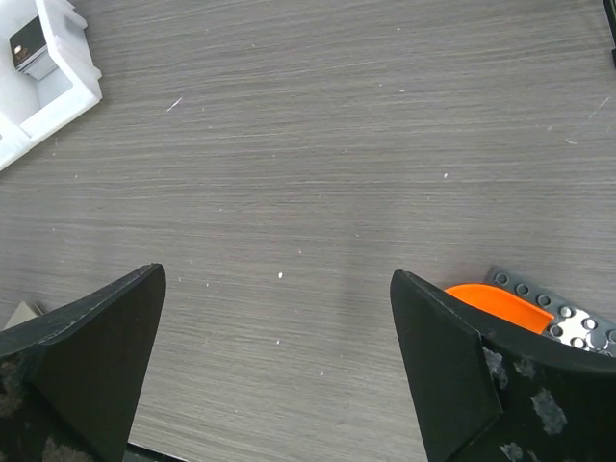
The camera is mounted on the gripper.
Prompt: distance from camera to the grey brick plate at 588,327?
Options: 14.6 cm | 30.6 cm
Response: 30.6 cm

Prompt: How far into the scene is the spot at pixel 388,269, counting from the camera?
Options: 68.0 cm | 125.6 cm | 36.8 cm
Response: 36.8 cm

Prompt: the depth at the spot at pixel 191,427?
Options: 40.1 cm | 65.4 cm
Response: 40.1 cm

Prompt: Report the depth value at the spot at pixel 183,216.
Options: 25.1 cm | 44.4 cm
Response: 44.4 cm

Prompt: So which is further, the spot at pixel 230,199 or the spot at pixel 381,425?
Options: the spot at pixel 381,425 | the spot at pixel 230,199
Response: the spot at pixel 230,199

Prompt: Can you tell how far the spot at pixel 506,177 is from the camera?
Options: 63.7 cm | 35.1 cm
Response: 35.1 cm

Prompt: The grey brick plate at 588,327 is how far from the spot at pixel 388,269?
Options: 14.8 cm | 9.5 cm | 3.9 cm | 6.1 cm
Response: 14.8 cm

